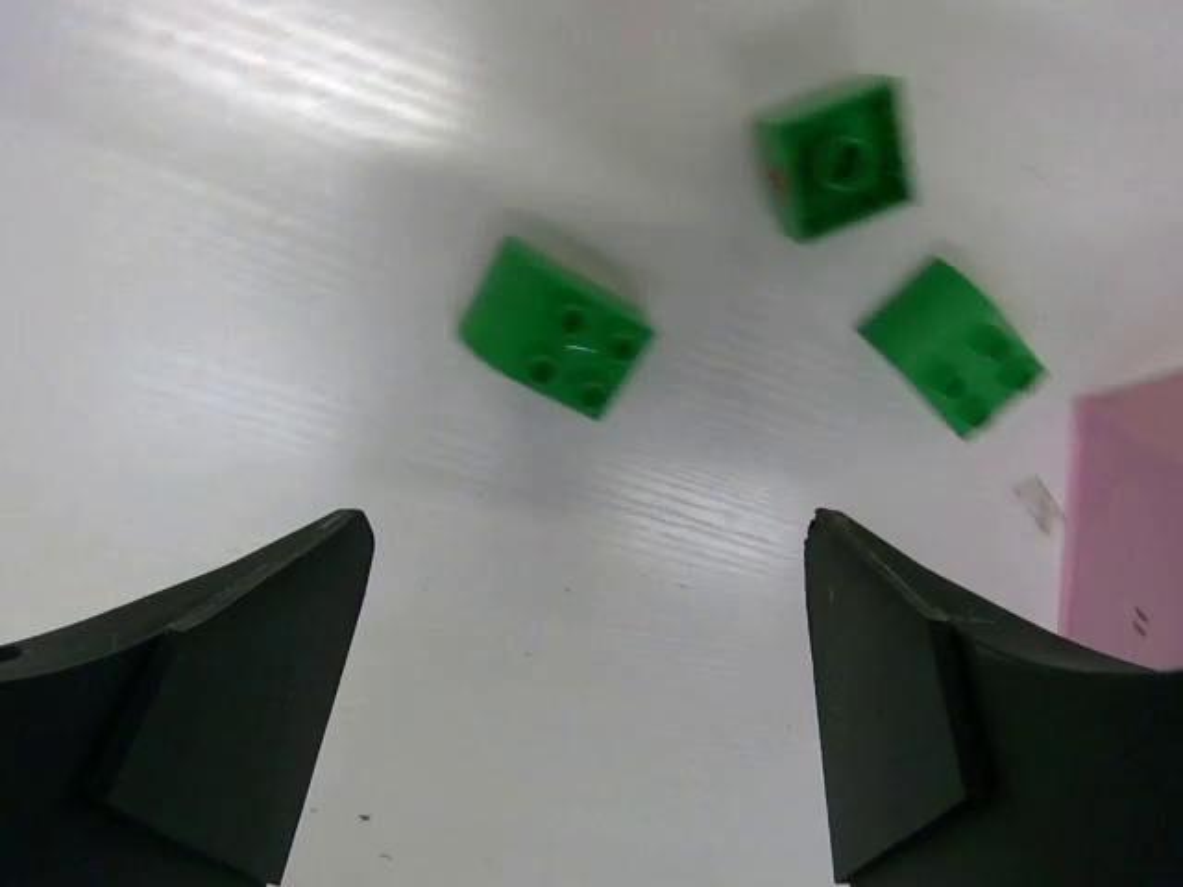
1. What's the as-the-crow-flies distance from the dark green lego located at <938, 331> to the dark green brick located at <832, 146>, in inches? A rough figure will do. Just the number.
3
